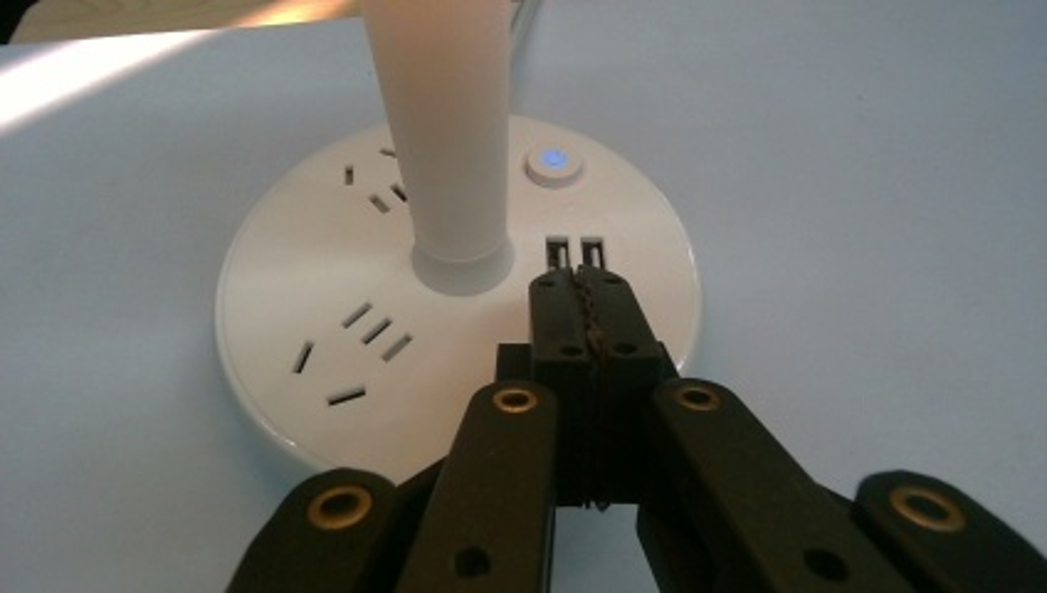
Planning a pinch grasp: is the small round button narrower than the 1 inch finger gap?
yes
